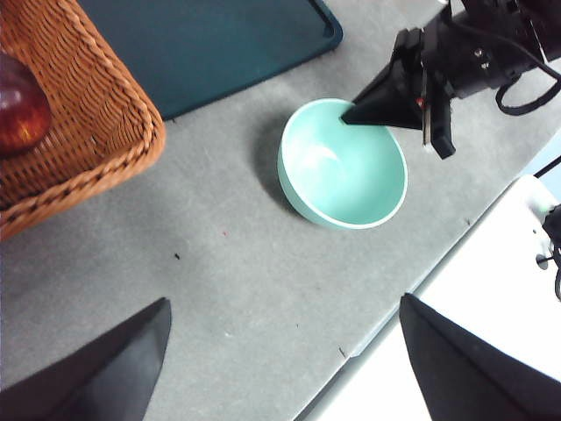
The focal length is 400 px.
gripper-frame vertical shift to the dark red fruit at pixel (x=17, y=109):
44 mm up
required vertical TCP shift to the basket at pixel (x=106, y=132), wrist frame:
22 mm up
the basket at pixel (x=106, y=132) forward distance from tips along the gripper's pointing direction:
195 mm
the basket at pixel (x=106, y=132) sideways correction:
136 mm left
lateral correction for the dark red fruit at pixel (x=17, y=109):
165 mm left
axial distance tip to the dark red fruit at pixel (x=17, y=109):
145 mm
